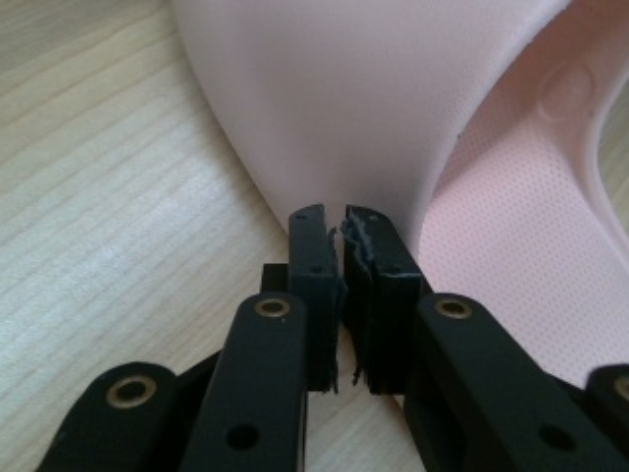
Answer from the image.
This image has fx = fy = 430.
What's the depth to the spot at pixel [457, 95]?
7.4 cm.
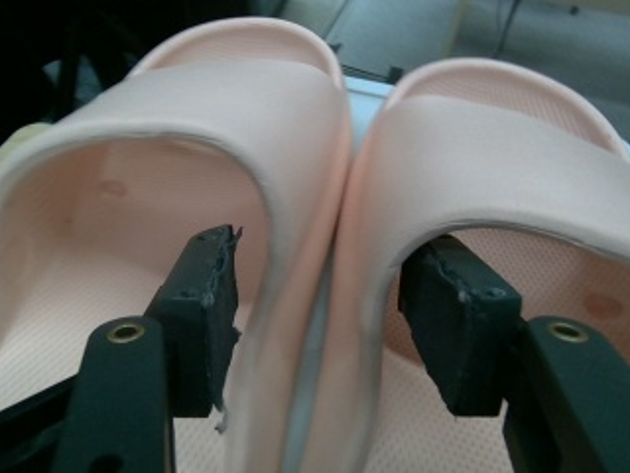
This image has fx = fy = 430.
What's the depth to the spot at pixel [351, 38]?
167.2 cm.
